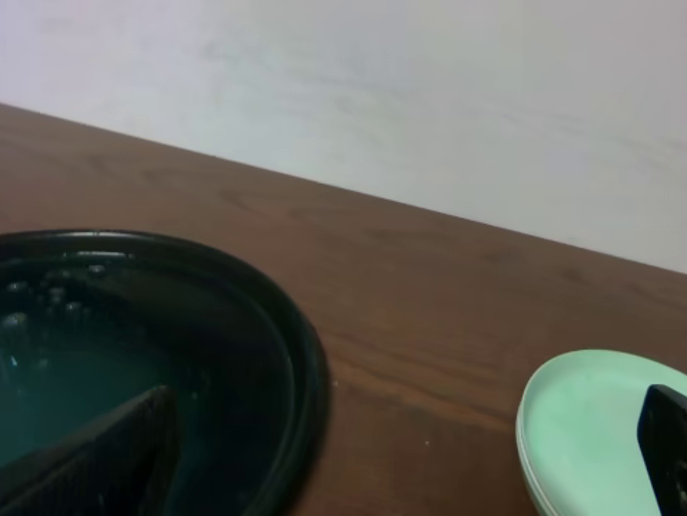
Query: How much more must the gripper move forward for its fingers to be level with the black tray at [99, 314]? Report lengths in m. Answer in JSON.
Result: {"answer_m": 0.224}
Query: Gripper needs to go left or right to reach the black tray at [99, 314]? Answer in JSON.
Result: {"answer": "left"}
